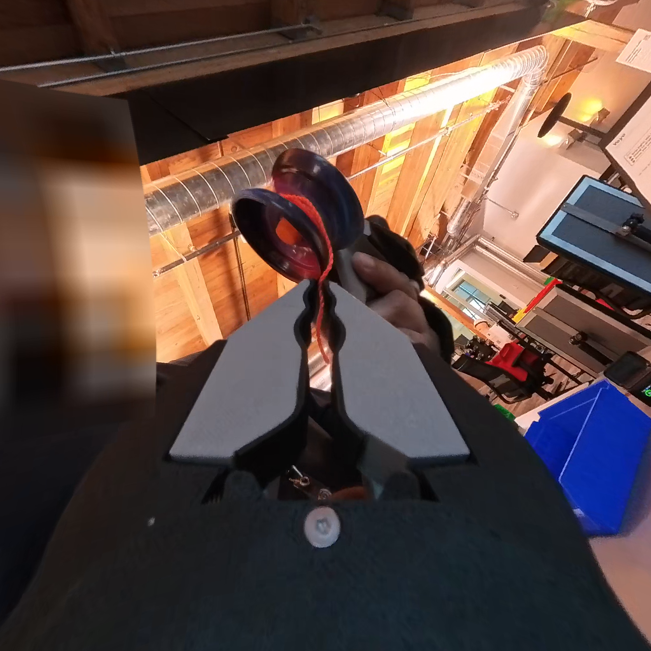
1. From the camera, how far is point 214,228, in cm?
Roughly 298.2 cm.
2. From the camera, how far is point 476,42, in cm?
Roughly 244.4 cm.
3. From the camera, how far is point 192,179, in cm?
Roughly 170.7 cm.
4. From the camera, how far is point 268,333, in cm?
Roughly 9.9 cm.
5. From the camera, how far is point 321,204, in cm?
Roughly 14.4 cm.
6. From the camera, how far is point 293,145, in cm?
Roughly 203.6 cm.
